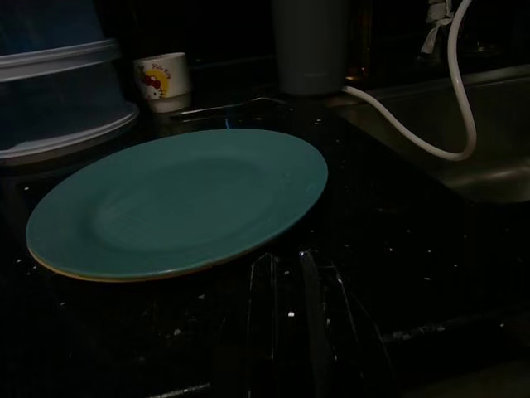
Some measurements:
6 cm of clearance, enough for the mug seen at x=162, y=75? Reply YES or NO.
NO

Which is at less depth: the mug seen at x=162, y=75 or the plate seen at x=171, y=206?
the plate

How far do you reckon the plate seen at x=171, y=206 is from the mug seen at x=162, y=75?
32.7 cm

